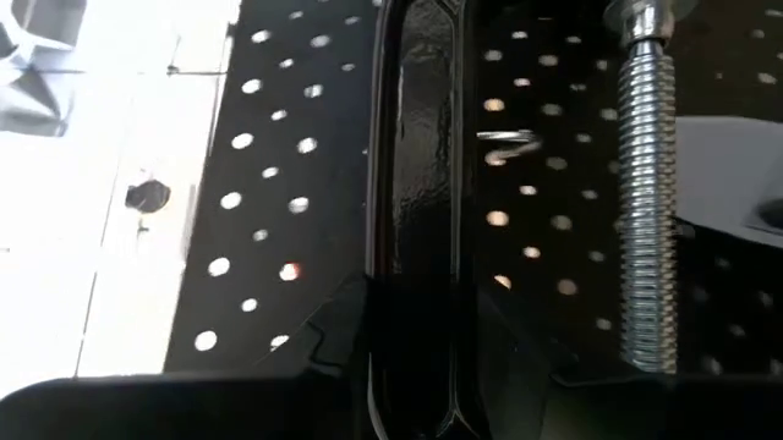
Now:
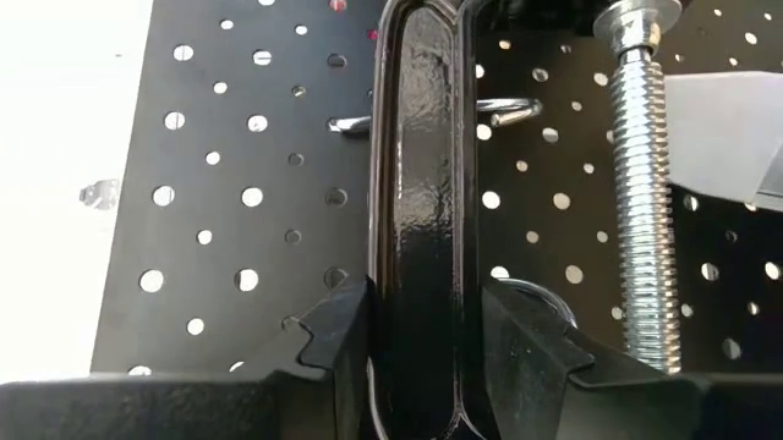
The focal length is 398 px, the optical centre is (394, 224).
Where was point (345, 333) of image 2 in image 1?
on the gripper
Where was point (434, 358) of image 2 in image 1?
moved
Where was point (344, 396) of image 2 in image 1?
on the gripper
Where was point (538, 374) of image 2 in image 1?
on the gripper
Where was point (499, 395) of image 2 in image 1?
on the gripper
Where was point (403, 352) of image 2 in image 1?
moved
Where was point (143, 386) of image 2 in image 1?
on the gripper
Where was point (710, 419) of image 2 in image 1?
on the gripper
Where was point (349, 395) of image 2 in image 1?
on the gripper
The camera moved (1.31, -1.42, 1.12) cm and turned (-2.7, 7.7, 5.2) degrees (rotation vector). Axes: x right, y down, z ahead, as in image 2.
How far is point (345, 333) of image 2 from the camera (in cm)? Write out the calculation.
Match in image 1: it moves with the camera, so can't triangulate
Estimated depth ≈ 6.9 cm
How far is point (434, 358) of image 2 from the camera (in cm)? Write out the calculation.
Match in image 1: it moved, so can't triangulate
Estimated depth ≈ 9.7 cm
